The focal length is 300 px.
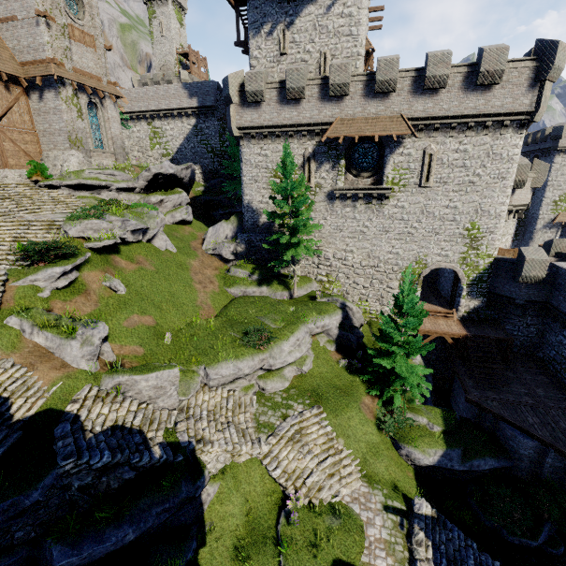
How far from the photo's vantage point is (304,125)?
2195 centimetres

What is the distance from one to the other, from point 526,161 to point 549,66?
279 inches

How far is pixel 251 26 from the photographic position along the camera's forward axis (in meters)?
25.8

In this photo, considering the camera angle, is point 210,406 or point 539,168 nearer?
point 210,406

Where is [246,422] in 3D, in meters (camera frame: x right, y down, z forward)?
(-1.86, 7.06, 15.10)

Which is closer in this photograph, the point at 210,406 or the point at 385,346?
the point at 210,406

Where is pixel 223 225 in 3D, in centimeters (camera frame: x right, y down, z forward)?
(-535, -506, 2667)

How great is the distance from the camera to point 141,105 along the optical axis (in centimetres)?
3779

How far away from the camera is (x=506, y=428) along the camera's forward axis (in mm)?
16178

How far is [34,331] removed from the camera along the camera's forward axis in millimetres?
12412

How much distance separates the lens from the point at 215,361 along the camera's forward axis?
1573cm

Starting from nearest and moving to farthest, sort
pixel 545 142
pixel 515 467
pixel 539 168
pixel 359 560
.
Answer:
pixel 359 560
pixel 515 467
pixel 539 168
pixel 545 142

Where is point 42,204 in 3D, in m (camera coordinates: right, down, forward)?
(-16.92, -5.52, 21.10)

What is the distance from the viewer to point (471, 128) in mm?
19669

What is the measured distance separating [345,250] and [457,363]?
11.6 meters

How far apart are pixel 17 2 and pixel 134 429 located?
30430mm

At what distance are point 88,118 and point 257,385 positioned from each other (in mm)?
26016

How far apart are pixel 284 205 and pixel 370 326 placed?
38.3 feet

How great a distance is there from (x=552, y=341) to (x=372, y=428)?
1499cm

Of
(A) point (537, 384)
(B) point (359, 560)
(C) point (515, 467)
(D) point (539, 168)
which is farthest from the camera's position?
(D) point (539, 168)

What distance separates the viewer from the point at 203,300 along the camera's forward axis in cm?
2110

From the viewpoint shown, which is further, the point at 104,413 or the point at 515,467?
the point at 515,467

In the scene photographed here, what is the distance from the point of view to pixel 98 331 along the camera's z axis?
43.4ft
